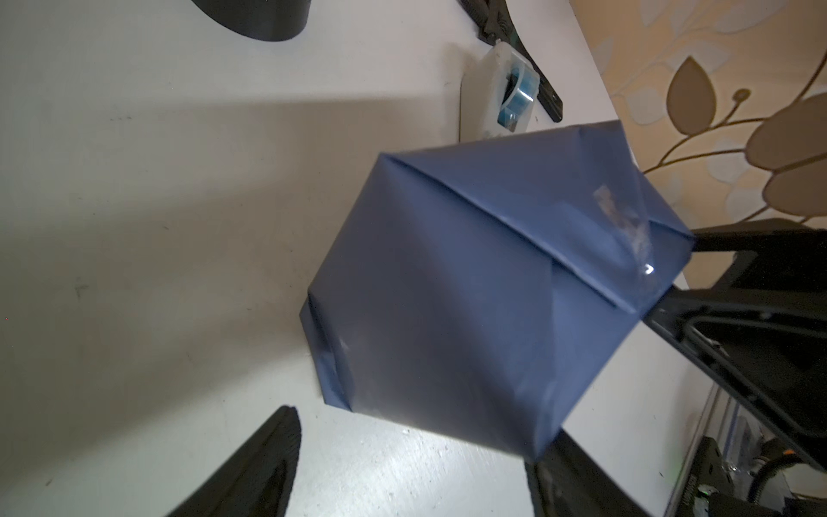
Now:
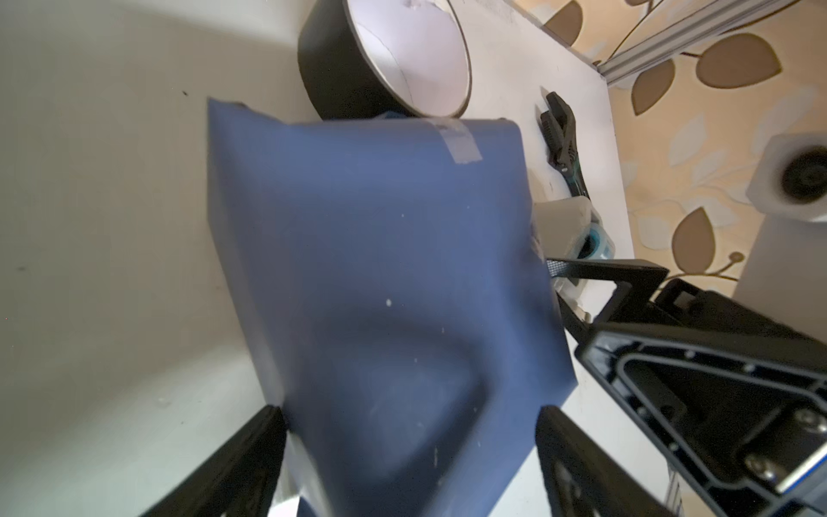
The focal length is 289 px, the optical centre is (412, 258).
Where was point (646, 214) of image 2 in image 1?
[633, 89]
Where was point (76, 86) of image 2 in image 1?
out of view
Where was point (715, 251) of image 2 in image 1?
[716, 99]
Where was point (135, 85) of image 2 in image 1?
out of view
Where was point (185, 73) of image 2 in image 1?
out of view
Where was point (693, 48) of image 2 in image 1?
out of view
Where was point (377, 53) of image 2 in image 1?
out of view
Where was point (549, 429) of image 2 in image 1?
on the gripper
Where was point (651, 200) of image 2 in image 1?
[634, 72]
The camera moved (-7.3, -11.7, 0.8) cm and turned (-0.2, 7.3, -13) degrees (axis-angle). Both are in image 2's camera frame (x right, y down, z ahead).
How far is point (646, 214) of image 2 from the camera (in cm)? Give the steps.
Same point in image 1: (633, 89)
Lens distortion: small, but non-square pixels can throw off triangulation
Depth by eye ≈ 56.0 cm
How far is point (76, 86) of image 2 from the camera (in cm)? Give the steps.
Same point in image 1: out of view, so can't triangulate
Depth by eye ≈ 10.2 cm
